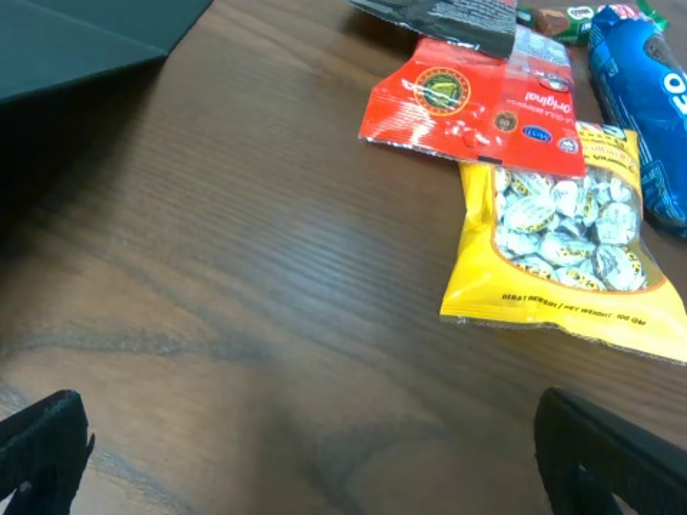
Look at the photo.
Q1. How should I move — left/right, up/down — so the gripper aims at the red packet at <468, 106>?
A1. right 84 mm, up 42 mm

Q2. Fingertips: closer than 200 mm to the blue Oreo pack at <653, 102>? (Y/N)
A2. N

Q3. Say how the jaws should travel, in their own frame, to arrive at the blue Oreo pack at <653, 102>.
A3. right 209 mm, up 40 mm, forward 219 mm

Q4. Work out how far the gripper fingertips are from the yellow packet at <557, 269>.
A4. approximately 153 mm

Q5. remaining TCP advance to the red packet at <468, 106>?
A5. approximately 177 mm

